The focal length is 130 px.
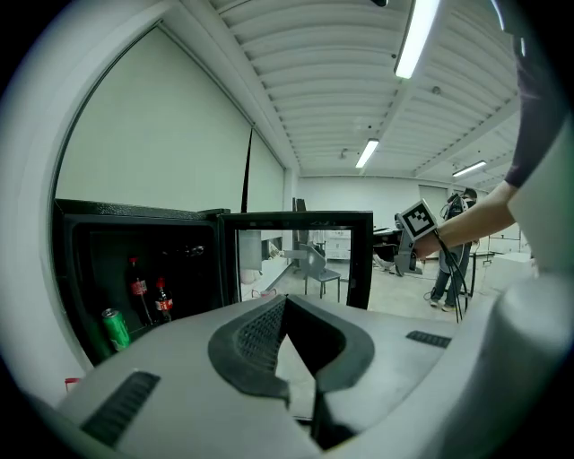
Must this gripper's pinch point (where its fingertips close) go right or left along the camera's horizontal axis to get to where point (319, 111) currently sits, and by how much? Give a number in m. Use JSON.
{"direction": "right", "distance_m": 0.561}

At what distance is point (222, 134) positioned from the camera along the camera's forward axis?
126.1 centimetres

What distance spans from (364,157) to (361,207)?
1.846 metres

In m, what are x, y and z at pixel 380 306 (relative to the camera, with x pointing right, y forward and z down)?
(1.401, 1.611, 1.156)

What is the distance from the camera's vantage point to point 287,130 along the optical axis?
7.942 feet

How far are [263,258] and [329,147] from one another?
3.549 metres

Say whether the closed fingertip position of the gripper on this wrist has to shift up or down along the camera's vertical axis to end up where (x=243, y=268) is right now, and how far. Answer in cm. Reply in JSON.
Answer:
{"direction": "down", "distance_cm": 6.3}

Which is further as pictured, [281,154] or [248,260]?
[281,154]

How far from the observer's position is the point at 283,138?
2552 millimetres

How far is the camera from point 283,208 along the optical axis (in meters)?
3.638

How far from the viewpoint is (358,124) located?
203.0cm

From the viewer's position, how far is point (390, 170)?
3665 millimetres

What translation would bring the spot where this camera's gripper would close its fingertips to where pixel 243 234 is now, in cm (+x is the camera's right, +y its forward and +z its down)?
(-12.6, 25.3, -3.7)

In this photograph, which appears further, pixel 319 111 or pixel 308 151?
pixel 308 151

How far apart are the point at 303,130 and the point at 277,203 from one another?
1.719 metres

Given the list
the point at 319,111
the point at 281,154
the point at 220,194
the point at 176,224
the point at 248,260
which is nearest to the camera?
the point at 176,224

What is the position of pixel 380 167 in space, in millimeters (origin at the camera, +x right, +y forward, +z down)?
(3051, 3644, -1993)

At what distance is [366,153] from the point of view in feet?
7.983

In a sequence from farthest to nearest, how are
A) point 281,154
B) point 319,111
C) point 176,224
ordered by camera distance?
point 281,154, point 319,111, point 176,224

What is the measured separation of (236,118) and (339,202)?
12.166ft

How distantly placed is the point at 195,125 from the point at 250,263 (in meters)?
1.358

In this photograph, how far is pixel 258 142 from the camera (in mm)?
2089

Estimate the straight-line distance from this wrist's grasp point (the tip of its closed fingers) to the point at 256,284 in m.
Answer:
0.306

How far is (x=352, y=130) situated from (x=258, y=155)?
6.447 ft

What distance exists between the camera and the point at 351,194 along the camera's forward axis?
4127 millimetres

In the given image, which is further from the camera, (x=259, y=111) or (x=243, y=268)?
(x=259, y=111)

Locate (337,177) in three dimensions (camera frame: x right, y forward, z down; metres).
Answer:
(1.729, 4.245, -1.744)
